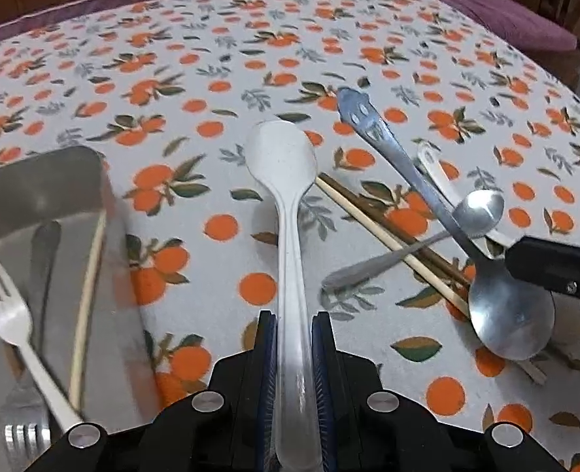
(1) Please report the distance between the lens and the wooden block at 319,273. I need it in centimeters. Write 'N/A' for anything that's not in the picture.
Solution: N/A
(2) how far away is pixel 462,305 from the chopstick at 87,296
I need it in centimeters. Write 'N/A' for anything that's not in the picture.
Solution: About 20.8 cm.
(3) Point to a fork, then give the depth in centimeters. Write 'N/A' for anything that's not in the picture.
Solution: 15,323, 17.6 cm
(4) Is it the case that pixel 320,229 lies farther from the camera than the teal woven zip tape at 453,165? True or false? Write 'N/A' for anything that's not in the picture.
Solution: N/A
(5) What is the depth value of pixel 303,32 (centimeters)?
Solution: Around 44.2 cm.
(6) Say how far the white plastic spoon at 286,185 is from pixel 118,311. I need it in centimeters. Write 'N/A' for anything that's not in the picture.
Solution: It's about 9.0 cm.
